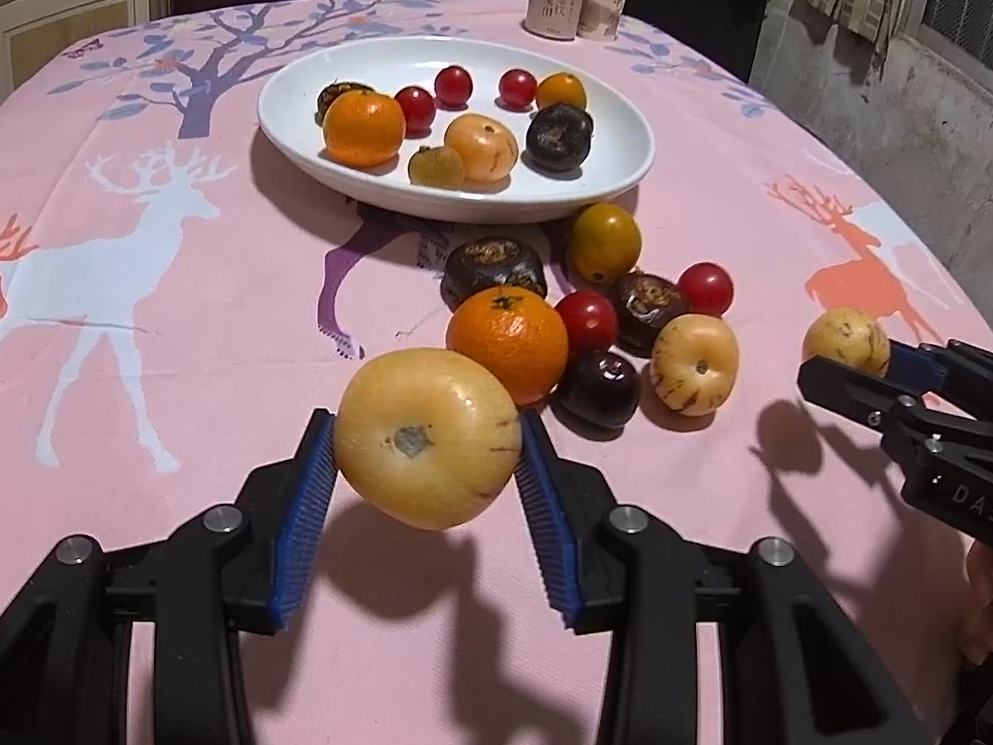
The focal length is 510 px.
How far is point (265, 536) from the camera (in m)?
0.074
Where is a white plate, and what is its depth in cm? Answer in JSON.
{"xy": [391, 64], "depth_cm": 38.7}
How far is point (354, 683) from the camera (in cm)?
11.6
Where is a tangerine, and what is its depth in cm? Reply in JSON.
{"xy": [506, 329], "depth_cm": 17.5}
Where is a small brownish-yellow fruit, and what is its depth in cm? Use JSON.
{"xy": [846, 337], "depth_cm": 14.4}
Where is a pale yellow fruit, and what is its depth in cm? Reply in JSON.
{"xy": [429, 438], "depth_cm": 10.7}
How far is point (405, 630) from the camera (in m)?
0.130
